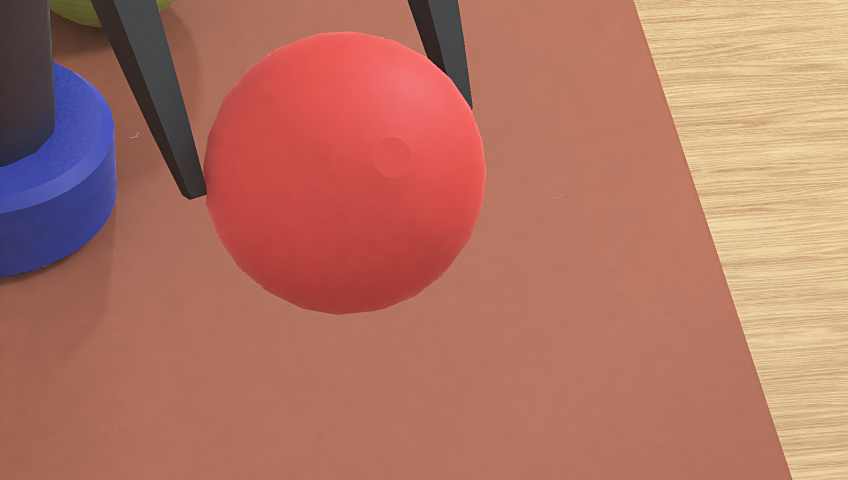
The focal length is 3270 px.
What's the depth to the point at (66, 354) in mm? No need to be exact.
roughly 1081mm
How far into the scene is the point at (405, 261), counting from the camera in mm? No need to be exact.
roughly 784mm
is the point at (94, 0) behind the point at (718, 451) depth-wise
no
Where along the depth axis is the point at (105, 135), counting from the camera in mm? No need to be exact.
roughly 1120mm
